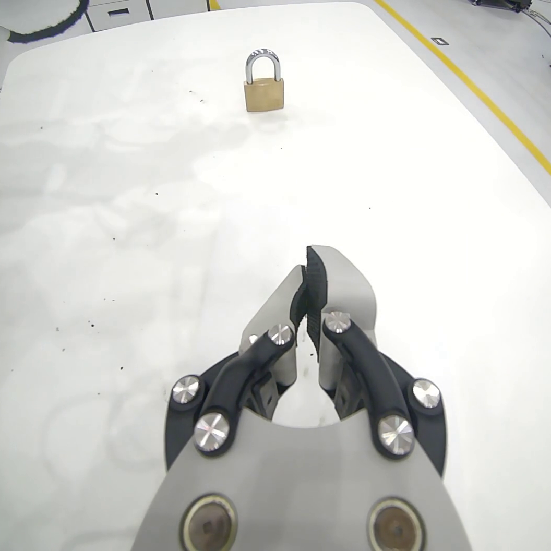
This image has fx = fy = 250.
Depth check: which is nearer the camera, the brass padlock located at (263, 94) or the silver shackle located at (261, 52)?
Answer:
The silver shackle.
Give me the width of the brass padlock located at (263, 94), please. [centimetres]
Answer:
About 4cm.
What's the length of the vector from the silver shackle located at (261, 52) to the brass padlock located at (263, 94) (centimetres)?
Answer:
About 4cm.
